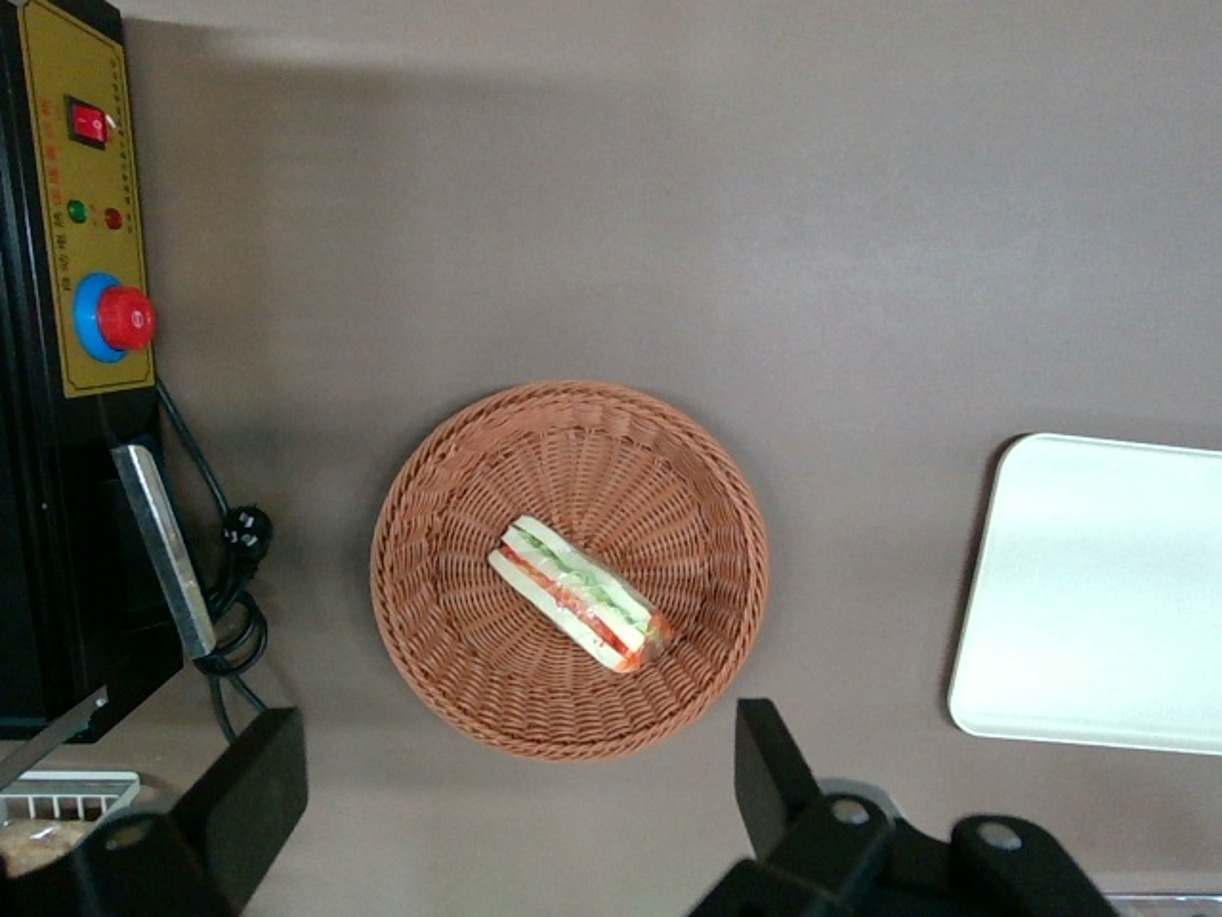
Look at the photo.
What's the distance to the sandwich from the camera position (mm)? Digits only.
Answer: 512
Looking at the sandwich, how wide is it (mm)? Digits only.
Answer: 50
